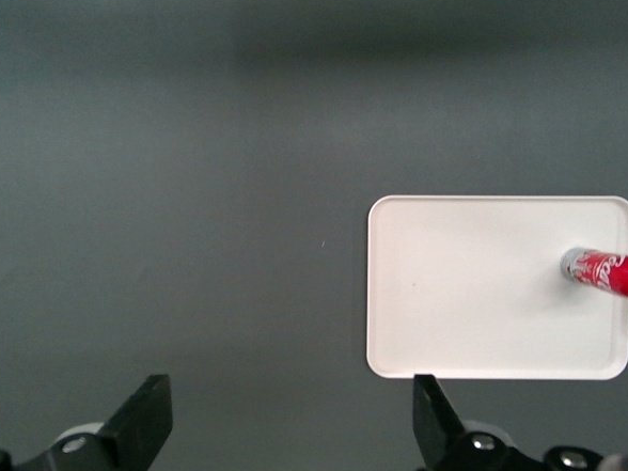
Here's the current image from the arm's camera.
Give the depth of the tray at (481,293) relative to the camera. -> Around 60.3 cm.
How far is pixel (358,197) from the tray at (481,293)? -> Around 23.0 cm.
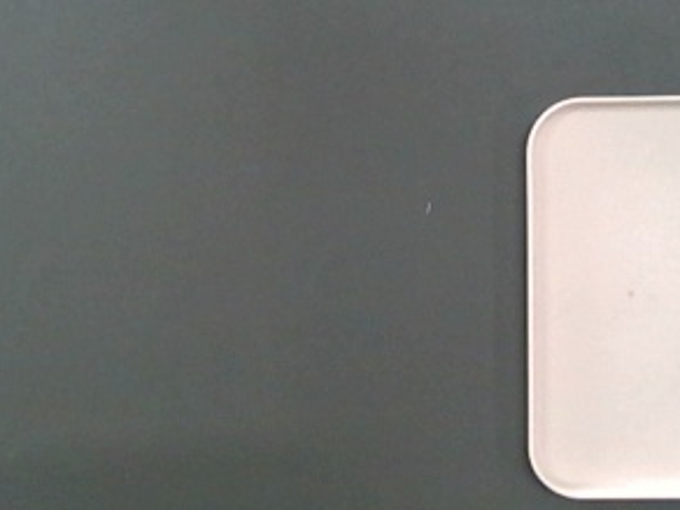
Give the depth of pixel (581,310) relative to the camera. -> Around 59.7 cm.
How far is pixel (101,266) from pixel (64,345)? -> Around 6.3 cm.
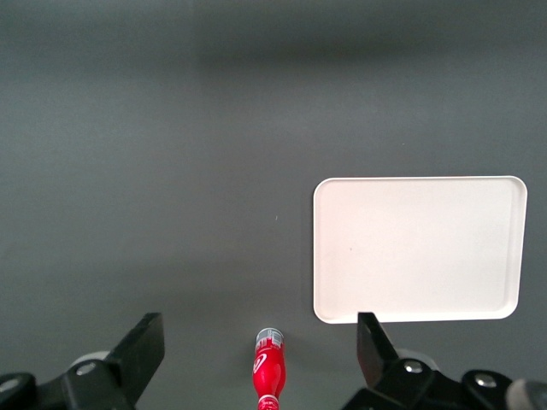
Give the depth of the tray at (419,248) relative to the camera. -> Around 59.9 cm.
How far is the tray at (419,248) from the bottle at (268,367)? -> Around 33.6 cm.
